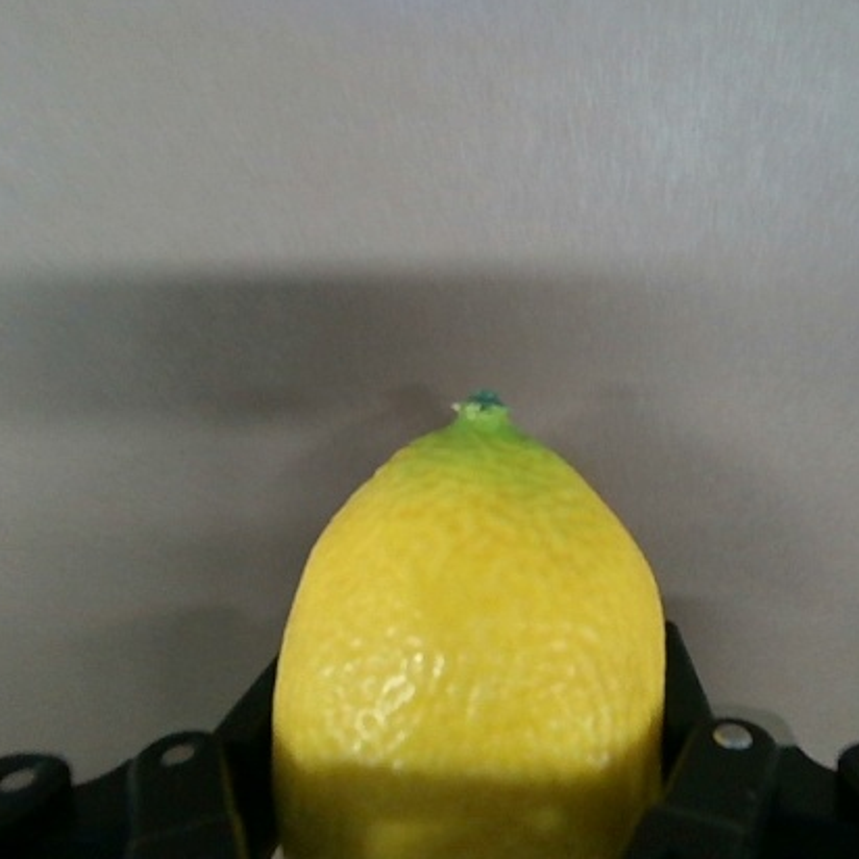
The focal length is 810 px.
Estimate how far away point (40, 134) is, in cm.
15.7
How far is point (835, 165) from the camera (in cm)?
15.8
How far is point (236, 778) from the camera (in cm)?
11.0
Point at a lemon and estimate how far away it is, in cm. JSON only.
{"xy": [472, 680], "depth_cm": 10.5}
